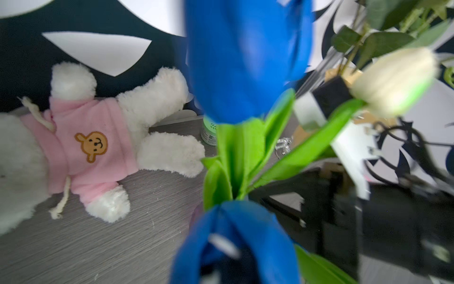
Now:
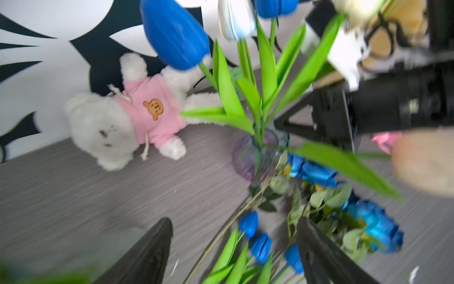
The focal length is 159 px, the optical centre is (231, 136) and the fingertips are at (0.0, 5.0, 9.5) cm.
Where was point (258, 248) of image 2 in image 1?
out of view
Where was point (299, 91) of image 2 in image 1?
[291, 172]
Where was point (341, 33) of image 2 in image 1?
[351, 121]
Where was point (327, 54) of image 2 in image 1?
[332, 139]
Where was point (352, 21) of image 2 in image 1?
[365, 112]
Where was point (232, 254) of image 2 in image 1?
out of view
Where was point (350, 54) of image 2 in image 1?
[357, 149]
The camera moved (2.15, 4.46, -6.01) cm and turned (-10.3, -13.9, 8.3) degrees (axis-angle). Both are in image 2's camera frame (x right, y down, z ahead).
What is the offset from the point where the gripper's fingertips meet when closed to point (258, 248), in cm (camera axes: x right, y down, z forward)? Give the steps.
Same point in image 1: out of view, so can't triangulate
Depth ≈ 28.0 cm
Right of the camera ≈ 4.7 cm
Down from the camera ≈ 18.5 cm
From the fingertips = (right, down, depth) − fingertips = (4.7, 18.5, 28.0) − (0.0, 5.0, 9.5) = (4.7, 13.5, 18.5) cm
Between the fingers? no
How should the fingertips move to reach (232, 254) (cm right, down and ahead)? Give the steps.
Same point in image 1: out of view, so can't triangulate
Depth ≈ 28.7 cm
Right of the camera ≈ 0.2 cm
Down from the camera ≈ 19.9 cm
From the fingertips = (right, down, depth) − fingertips = (0.2, 19.9, 28.7) − (0.0, 5.0, 9.5) = (0.2, 14.9, 19.2) cm
Between the fingers? no
